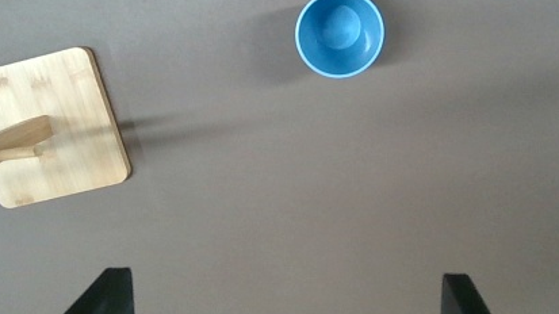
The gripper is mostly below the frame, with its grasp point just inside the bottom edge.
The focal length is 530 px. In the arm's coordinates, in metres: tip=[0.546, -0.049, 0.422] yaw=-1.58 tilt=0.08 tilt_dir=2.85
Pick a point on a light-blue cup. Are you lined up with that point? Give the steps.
Light-blue cup: at (339, 27)
Going straight down, the gripper lands at: (320, 96)
Offset right in the picture: about 0.021 m
Offset up in the picture: about 0.076 m
Picture right, in the arm's axes = (cos(yaw), sin(yaw)) = (cos(-1.58), sin(-1.58)) = (-0.009, -1.000)
Picture up, in the arm's axes = (-sin(yaw), cos(yaw)) = (1.000, -0.009)
Move = offset right * picture right + offset up * picture up = 0.021 * (-0.009, -1.000) + 0.076 * (1.000, -0.009) = (0.076, -0.022) m
New position = tip + move = (0.546, -0.049) + (0.076, -0.022) = (0.622, -0.071) m
Distance to move = sqrt(0.076^2 + (-0.022)^2) = 0.079 m
Lined up (within 0.02 m)? 0.079 >= 0.02, so no
